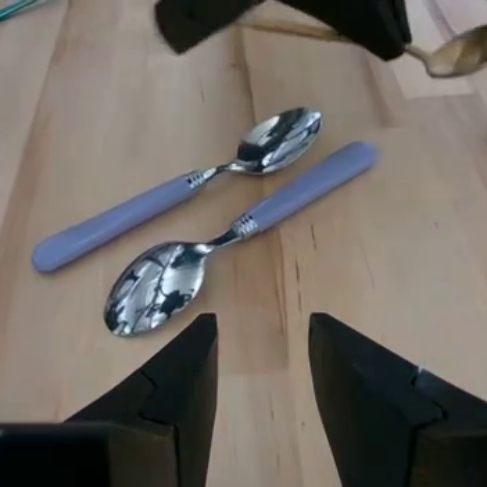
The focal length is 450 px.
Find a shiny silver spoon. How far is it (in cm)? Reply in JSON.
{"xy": [157, 285], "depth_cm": 20.5}
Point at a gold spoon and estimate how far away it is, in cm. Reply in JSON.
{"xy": [477, 46], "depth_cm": 20.8}
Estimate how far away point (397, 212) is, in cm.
22.8
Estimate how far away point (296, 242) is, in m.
0.221
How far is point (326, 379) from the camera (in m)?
0.093
